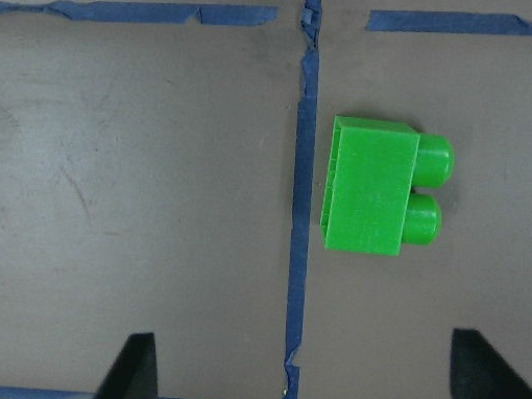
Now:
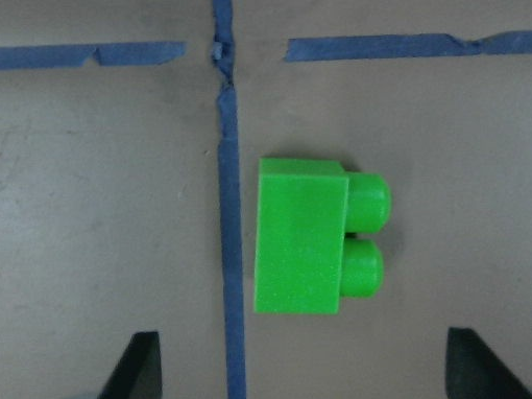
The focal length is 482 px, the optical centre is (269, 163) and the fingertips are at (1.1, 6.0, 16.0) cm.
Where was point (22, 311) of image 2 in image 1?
[111, 237]
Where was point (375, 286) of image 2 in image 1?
[433, 235]
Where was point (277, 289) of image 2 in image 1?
[348, 230]
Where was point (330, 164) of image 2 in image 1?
[399, 125]
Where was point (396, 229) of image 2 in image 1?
[452, 188]
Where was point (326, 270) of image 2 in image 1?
[392, 216]
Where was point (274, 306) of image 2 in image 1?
[343, 244]
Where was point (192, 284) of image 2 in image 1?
[264, 225]
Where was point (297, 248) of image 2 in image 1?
[369, 194]
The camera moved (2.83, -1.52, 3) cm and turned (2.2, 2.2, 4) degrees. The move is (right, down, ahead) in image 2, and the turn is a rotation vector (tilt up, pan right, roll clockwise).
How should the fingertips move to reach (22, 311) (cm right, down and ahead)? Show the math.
Same point in image 1: (111, 237)
Lens distortion: small
Without the rotation = (111, 237) rotated by (-2.2, -2.2, -4) degrees = (95, 269)
Shift in x = 95 − 22 = 73 px
Pixels from centre = 95 − 269 = -174 px
Depth = (focal length × move right − pixels from centre × move ahead) ÷ shift = (482 × 2.83 − (-174) × 3) ÷ 73 = (1364.06 − (-522)) ÷ 73 = 1886.06 ÷ 73 = 25.8 cm
Right of the camera = (x − centre x) × depth ÷ focal length = (22 − 269) × 25.8 ÷ 482 = -13.2 cm
Down from the camera = (y − centre y) × depth ÷ focal length = (311 − 163) × 25.8 ÷ 482 = 7.9 cm
From the fingertips = (right, down, depth) − fingertips = (-13.2, 7.9, 25.8) − (1.1, 6.0, 16.0) = (-14.3, 1.9, 9.8) cm
Between the fingers? no
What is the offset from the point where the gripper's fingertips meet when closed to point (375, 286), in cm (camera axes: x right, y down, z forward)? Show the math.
Same point in image 1: (433, 235)
Lens distortion: small
Without the rotation = (433, 235) rotated by (-2.2, -2.2, -4) degrees = (419, 242)
Shift in x = 419 − 375 = 44 px
Pixels from centre = 419 − 269 = 150 px
Depth = (focal length × move right − pixels from centre × move ahead) ÷ shift = (482 × 2.83 − 150 × 3) ÷ 44 = (1364.06 − 450) ÷ 44 = 914.06 ÷ 44 = 20.8 cm
Right of the camera = (x − centre x) × depth ÷ focal length = (375 − 269) × 20.8 ÷ 482 = 4.6 cm
Down from the camera = (y − centre y) × depth ÷ focal length = (286 − 163) × 20.8 ÷ 482 = 5.3 cm
From the fingertips = (right, down, depth) − fingertips = (4.6, 5.3, 20.8) − (1.1, 6.0, 16.0) = (3.5, -0.7, 4.8) cm
Between the fingers? no
